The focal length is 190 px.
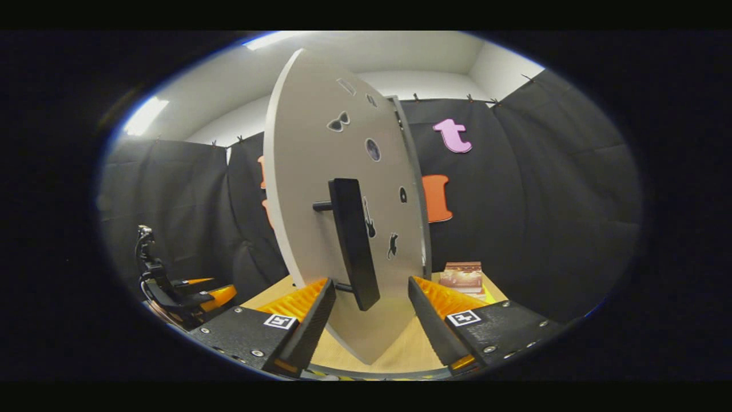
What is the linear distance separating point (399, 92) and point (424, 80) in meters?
0.405

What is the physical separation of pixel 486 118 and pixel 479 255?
3.441 feet

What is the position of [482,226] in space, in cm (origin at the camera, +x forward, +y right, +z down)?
(93.2, 69.3, 11.1)

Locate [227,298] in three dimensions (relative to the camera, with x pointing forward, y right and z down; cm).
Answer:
(23.1, -26.6, 19.0)

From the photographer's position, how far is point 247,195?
1180 millimetres

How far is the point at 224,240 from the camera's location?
1009 millimetres

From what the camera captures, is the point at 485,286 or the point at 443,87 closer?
the point at 485,286

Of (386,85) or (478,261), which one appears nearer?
(478,261)

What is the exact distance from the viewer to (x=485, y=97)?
1.360m

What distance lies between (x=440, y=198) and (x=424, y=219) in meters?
0.572

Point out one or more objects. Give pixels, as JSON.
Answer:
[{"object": "door", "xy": [309, 189]}]

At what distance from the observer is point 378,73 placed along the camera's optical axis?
1.514m

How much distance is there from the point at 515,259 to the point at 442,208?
685 mm

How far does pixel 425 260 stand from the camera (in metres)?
0.470

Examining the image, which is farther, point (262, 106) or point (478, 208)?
point (262, 106)

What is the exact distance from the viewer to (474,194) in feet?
3.075

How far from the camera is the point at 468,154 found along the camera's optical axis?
3.070ft

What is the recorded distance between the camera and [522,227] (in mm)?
858
